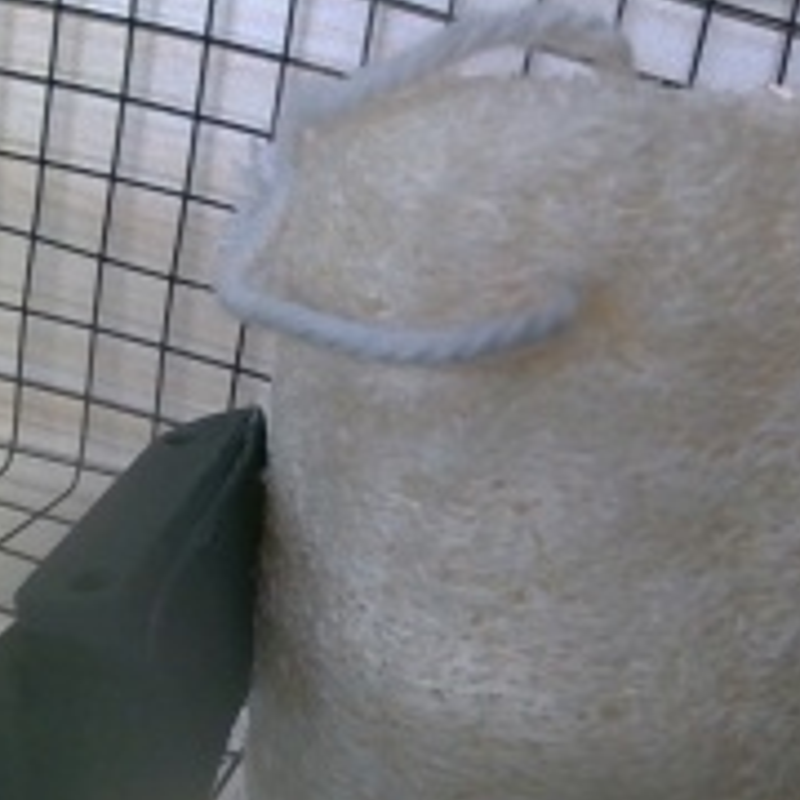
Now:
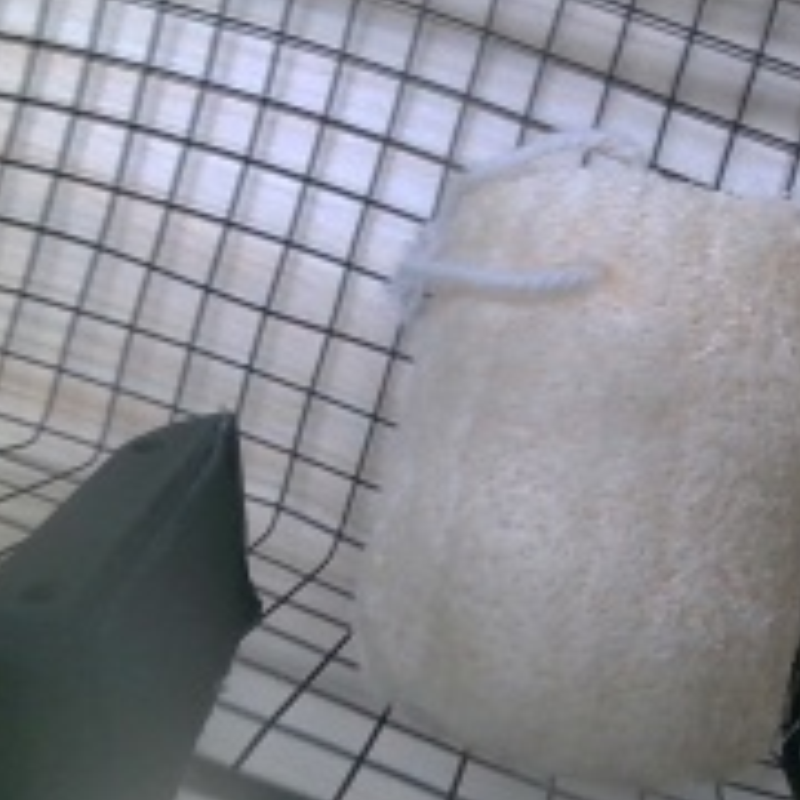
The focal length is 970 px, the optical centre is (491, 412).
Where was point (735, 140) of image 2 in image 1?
[711, 19]
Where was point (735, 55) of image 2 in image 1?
out of view
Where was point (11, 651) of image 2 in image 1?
on the gripper
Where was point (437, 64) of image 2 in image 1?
out of view
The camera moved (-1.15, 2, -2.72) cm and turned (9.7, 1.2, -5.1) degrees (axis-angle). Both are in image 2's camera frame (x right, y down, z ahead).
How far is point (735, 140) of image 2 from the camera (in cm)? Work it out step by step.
In image 1: (711, 19)
Lens distortion: small
Without the rotation = (711, 19) rotated by (-9.7, -1.2, 5.1) degrees = (704, 219)
Parallax in y = 219 - 140 = 79 px
Pixels from centre = 219 - 412 = -193 px
Depth = (focal length × move down - pixels from centre × move ahead) / parallax = (970 × 2 - (-193) × (-2.72)) / 79 = (1940 - 524.96) / 79 = 1415.04 / 79 = 17.9 cm
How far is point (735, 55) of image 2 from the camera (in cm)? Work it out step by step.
In image 1: out of view, so can't triangulate
Depth by eye ≈ 17.6 cm
